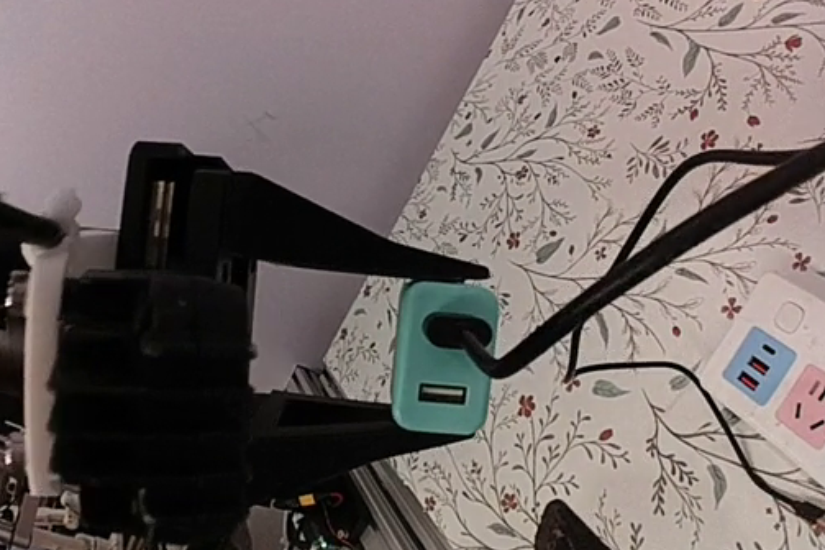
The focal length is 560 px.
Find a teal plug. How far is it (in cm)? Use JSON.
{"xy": [440, 393], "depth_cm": 14.3}
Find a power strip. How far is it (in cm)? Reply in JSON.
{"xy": [807, 365], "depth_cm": 22.6}
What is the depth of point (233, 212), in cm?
13.3
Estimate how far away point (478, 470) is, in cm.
42.9
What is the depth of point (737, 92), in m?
0.357
